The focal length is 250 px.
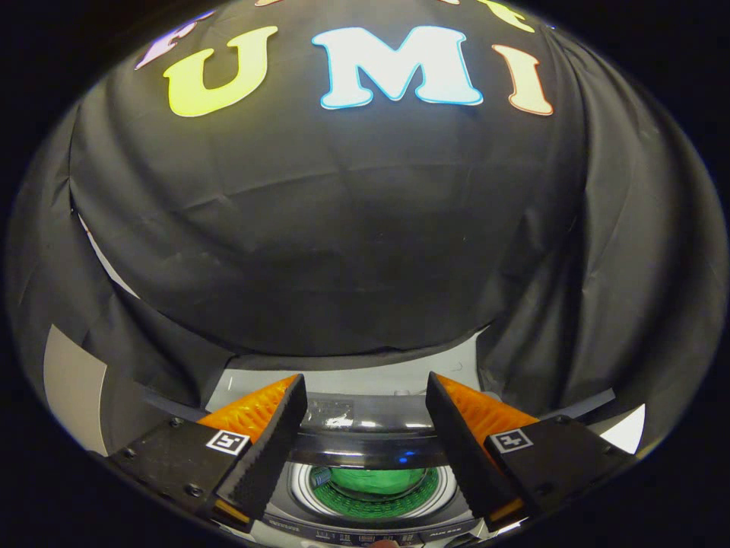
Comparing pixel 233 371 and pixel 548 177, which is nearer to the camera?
pixel 548 177

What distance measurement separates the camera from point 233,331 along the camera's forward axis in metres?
0.89

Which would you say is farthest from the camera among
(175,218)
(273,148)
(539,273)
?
(539,273)

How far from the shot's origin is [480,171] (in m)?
0.53

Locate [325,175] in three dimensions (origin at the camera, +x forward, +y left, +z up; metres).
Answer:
(0.535, 0.094, 0.264)

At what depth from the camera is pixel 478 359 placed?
92.8 centimetres

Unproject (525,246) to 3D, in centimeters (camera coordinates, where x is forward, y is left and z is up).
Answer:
(71.6, -54.3, 11.1)

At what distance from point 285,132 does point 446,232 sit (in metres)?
0.51

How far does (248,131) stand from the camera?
0.44 meters

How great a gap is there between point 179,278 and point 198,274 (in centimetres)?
9.0

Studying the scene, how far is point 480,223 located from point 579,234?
1.013ft

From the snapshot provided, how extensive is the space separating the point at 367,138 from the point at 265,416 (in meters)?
0.57

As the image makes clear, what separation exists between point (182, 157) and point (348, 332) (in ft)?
2.85

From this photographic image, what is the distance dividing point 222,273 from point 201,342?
45.3 centimetres

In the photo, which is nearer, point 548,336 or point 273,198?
point 273,198

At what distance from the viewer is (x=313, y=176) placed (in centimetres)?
53.6

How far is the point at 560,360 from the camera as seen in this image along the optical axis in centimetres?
57.7

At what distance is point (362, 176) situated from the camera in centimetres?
54.1

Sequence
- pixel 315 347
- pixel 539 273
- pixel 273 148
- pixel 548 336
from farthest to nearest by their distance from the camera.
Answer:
pixel 315 347, pixel 539 273, pixel 548 336, pixel 273 148

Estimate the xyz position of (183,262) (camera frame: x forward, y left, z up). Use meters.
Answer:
(0.653, 0.589, 0.051)

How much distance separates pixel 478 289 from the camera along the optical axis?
0.83m

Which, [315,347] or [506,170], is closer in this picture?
[506,170]

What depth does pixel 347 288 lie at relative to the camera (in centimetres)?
76.9
